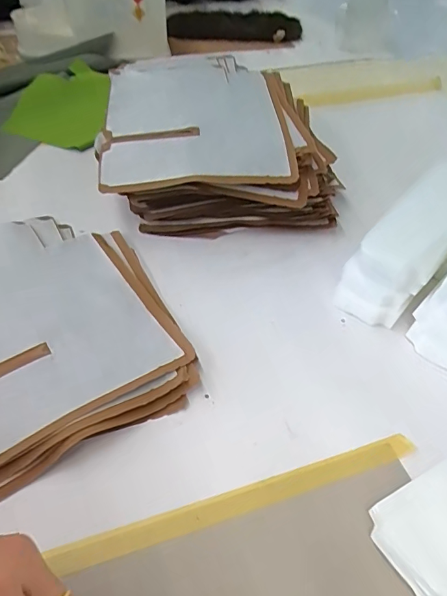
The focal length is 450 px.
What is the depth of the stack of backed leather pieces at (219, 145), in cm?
53.1
